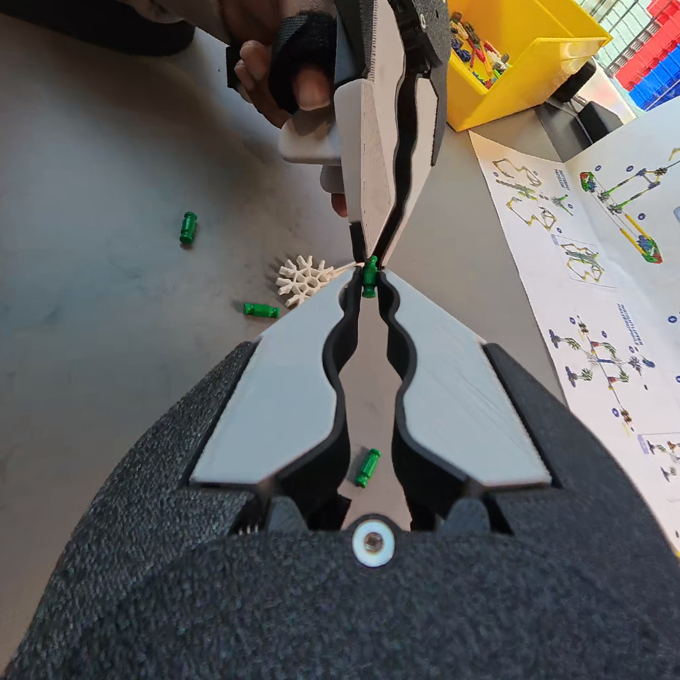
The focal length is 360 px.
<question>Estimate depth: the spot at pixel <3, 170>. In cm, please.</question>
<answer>17.7cm</answer>
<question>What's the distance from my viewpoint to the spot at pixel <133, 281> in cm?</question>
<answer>17.7cm</answer>
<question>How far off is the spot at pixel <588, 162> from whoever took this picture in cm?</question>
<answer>38.0cm</answer>
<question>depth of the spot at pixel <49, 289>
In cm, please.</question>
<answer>16.4cm</answer>
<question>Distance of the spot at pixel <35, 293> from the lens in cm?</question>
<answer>16.2cm</answer>
